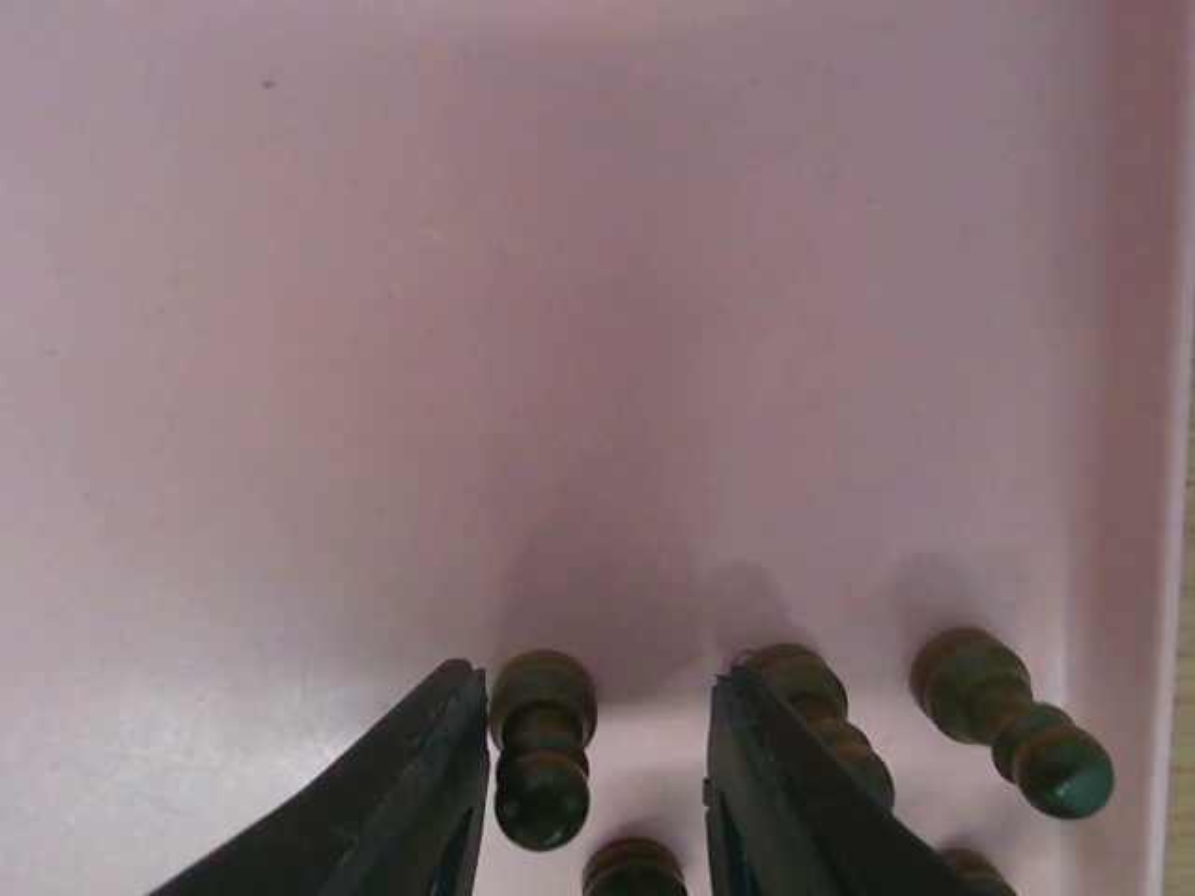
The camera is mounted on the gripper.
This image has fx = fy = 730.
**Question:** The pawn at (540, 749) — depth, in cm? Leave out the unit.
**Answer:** 8.8

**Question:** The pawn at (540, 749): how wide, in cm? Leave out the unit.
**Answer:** 1.1

